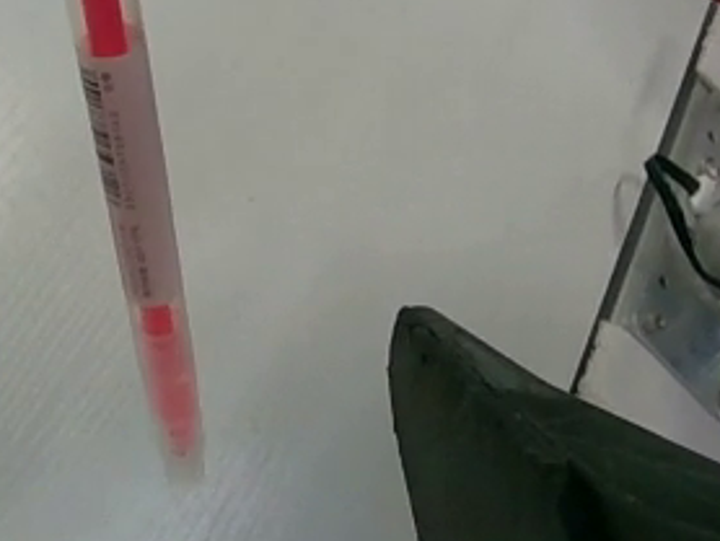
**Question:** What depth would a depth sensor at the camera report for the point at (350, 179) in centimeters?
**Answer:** 44.7 cm

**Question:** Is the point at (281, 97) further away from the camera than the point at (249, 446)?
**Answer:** yes

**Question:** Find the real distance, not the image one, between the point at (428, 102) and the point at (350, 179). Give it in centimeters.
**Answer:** 7.2 cm

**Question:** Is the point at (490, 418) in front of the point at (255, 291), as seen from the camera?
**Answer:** yes

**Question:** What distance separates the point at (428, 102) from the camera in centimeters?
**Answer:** 49.4 cm

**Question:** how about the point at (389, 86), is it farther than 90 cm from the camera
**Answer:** no

